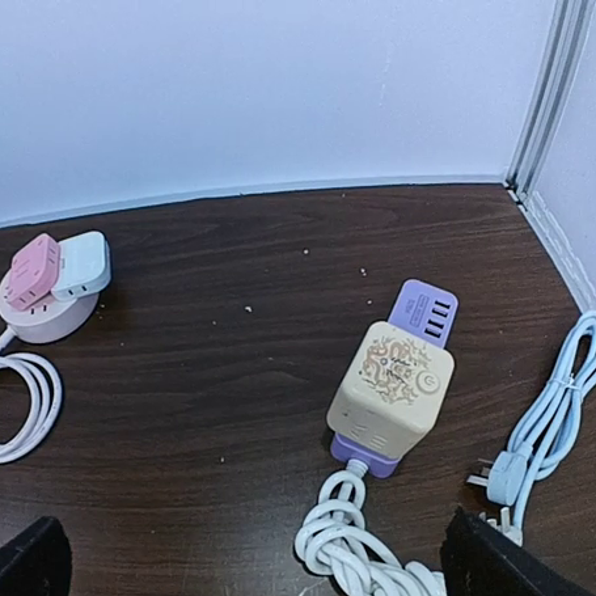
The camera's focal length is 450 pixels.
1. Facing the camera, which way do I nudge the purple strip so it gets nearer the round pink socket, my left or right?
right
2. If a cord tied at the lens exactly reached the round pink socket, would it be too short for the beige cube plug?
no
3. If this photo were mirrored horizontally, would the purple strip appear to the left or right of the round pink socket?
left
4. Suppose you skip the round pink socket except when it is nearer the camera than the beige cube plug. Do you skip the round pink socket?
yes
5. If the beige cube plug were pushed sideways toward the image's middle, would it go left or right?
left
